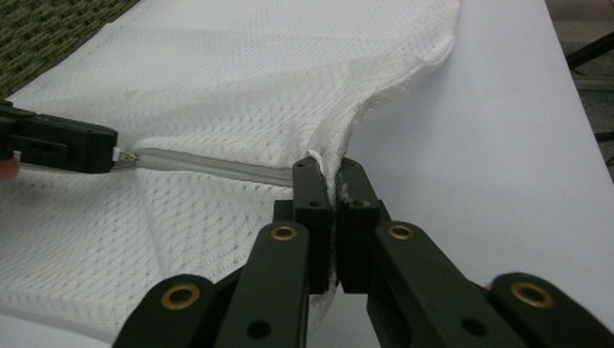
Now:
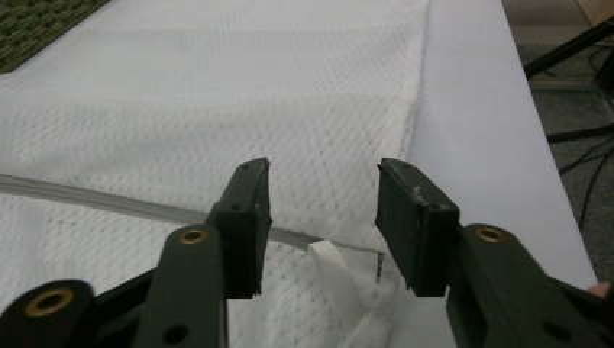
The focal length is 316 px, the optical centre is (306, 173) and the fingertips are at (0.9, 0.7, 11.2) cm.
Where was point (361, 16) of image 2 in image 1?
[387, 18]
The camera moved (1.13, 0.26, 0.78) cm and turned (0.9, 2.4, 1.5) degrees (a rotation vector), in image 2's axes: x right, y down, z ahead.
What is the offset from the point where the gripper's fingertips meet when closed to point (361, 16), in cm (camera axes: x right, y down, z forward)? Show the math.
In image 1: (387, 18)
Lens distortion: small
Without the rotation = (387, 18) rotated by (-0.9, -2.4, -1.5) degrees = (369, 24)
Disparity in x = 369 − 361 = 8 px, too small to triangulate
Depth ≈ 29.2 cm
Right of the camera = (x − centre x) × depth ÷ focal length = (361 − 306) × 29.2 ÷ 316 = 5.1 cm
Down from the camera = (y − centre y) × depth ÷ focal length = (16 − 173) × 29.2 ÷ 316 = -14.5 cm
From the fingertips = (right, down, depth) − fingertips = (5.1, -14.5, 29.2) − (0.9, 0.7, 11.2) = (4.2, -15.2, 18.0) cm
Between the fingers? no
